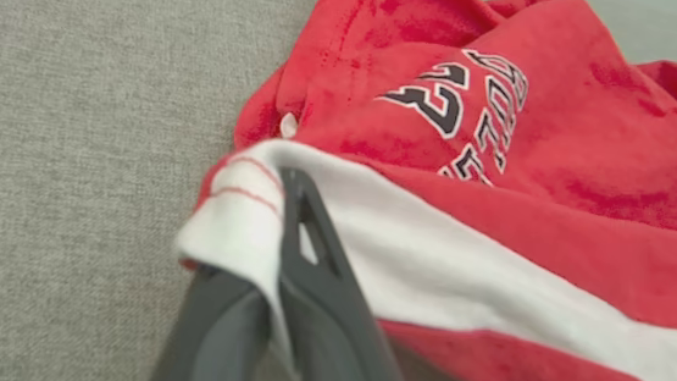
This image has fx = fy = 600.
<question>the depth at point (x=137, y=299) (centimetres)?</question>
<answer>About 14.1 cm</answer>
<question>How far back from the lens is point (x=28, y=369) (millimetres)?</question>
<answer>About 122 mm</answer>
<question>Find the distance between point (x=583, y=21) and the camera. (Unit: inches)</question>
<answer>About 9.4 in</answer>
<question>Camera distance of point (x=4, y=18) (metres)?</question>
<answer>About 0.176 m</answer>
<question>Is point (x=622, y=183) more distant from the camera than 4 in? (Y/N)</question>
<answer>Y</answer>
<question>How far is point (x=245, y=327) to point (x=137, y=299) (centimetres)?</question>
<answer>About 8.0 cm</answer>
